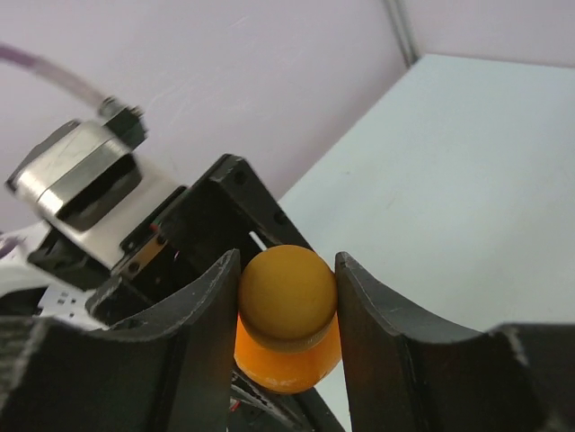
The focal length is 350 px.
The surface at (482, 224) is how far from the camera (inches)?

21.1 in

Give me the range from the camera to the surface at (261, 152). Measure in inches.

32.2 in

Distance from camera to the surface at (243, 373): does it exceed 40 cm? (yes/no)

no

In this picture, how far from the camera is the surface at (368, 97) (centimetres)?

89.8 cm

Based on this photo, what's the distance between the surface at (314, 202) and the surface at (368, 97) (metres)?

0.339 m

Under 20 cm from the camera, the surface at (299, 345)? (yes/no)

yes

